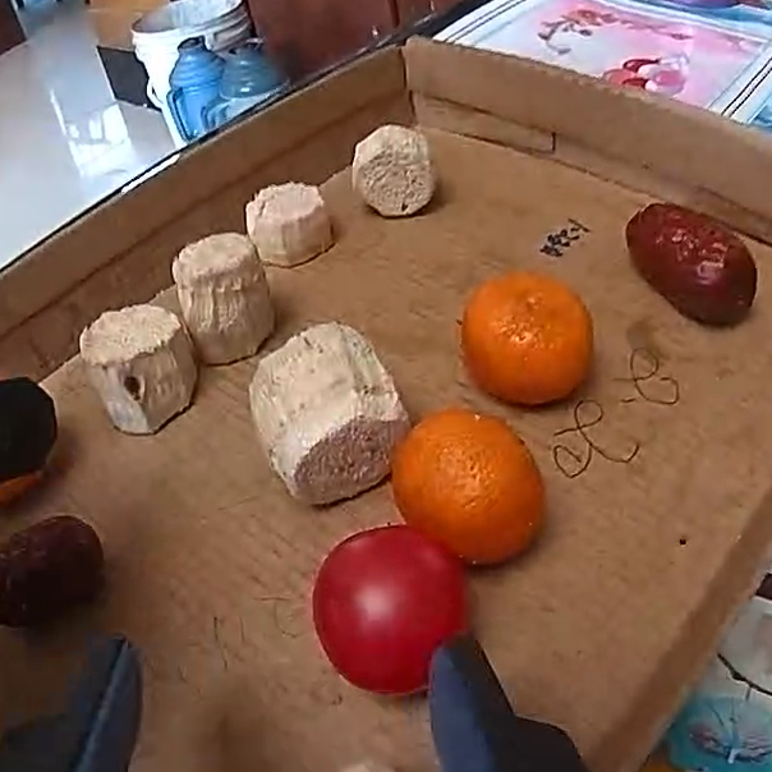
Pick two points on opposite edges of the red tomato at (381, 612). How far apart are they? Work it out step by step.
True span ≈ 3.0 cm
Edges: (340, 674), (433, 538)
Span in pixels = sqrt((433 - 340)^2 + (674 - 538)^2) = 165 px
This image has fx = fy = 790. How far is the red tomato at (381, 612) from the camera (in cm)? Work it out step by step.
Distance from the camera = focal length * true span / span in pixels = 790 * 3.0 / 165 = 14.4 cm
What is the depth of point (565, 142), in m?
0.257
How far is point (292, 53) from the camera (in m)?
1.607
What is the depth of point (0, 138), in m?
2.400
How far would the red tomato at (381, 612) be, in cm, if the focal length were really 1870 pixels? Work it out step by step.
Distance from the camera = focal length * true span / span in pixels = 1870 * 3.0 / 165 = 34.0 cm
